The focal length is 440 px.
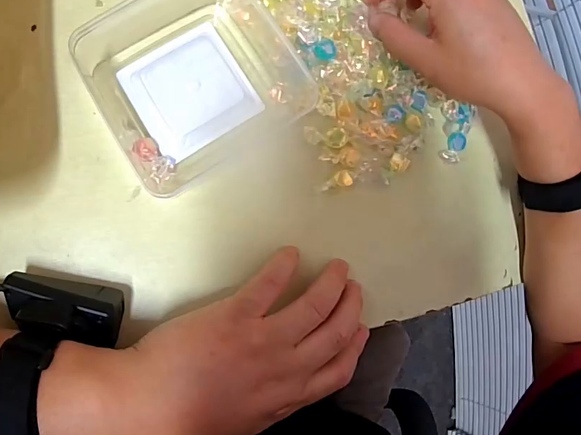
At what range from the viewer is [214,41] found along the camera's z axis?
0.849 feet

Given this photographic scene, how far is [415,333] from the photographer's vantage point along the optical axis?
1.086 metres

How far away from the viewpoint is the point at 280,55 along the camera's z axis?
280 mm

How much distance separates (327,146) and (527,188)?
0.145 m

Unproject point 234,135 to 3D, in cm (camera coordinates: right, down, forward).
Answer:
(-3.5, -5.1, 27.0)

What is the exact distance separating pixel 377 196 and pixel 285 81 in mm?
99

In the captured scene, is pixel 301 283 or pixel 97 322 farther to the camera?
pixel 301 283

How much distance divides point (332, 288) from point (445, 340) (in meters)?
1.000

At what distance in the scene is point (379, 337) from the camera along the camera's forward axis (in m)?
0.470

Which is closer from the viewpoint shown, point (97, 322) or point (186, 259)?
point (97, 322)

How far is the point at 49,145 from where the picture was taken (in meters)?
0.246

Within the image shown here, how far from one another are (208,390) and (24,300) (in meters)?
0.116

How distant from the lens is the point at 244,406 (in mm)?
214

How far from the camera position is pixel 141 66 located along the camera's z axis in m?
0.250

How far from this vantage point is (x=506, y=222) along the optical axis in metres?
0.323

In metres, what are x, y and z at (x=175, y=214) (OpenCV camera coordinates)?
(-0.070, -0.001, 0.263)

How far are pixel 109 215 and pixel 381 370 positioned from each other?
1.182 feet

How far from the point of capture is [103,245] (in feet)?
0.828

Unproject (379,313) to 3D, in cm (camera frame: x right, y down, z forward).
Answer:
(6.1, 6.7, 29.5)

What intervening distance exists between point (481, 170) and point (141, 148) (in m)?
0.246

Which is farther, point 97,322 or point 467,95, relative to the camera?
point 467,95
